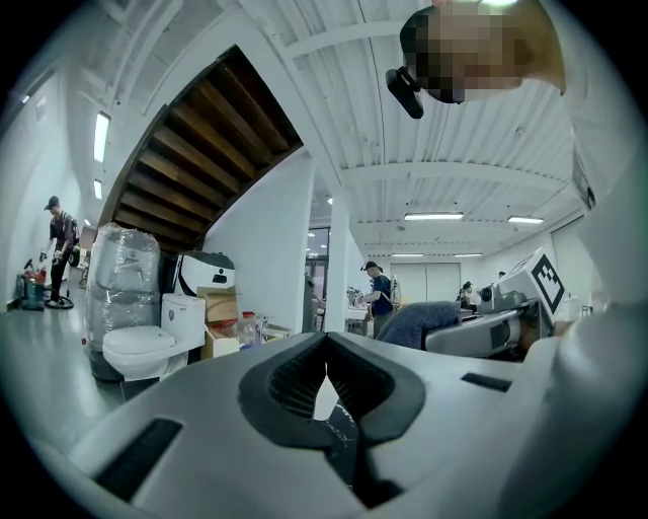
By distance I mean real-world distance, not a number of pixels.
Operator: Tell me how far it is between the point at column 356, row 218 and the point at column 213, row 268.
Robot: approximately 3.20 m
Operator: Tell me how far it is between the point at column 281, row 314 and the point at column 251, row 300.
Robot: approximately 0.38 m
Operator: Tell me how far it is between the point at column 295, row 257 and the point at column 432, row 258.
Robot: approximately 5.05 m
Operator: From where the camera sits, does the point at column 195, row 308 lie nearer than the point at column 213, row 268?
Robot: yes
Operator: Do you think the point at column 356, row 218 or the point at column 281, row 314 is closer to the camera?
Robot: the point at column 281, row 314
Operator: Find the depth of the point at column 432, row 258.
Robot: approximately 4.54 m
